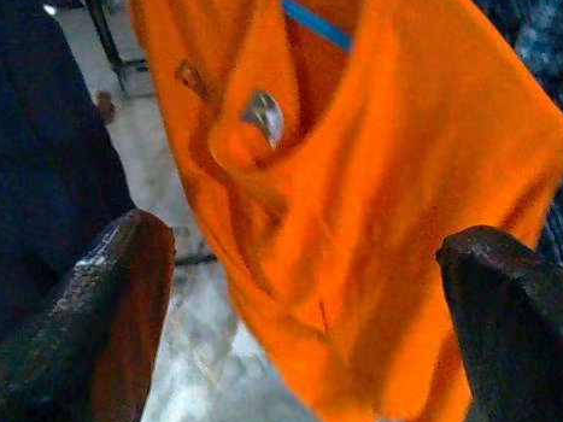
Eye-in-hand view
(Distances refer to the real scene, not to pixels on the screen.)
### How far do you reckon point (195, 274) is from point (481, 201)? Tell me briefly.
About 79.7 cm apart.

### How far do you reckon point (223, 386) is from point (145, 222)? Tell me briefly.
About 79.7 cm apart.

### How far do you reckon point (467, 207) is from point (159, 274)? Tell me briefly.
About 17.9 cm apart.

